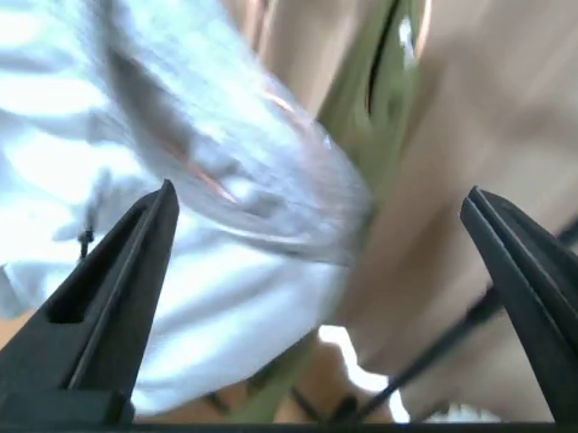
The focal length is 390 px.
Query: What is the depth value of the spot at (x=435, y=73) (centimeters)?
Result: about 53.0 cm
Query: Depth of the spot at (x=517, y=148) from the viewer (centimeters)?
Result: about 51.6 cm
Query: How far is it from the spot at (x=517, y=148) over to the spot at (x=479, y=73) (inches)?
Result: about 4.4 in
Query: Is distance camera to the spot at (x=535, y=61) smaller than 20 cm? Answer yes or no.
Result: no
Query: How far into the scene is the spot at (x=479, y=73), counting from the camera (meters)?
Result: about 0.495 m
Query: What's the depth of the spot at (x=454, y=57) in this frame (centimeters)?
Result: about 50.2 cm
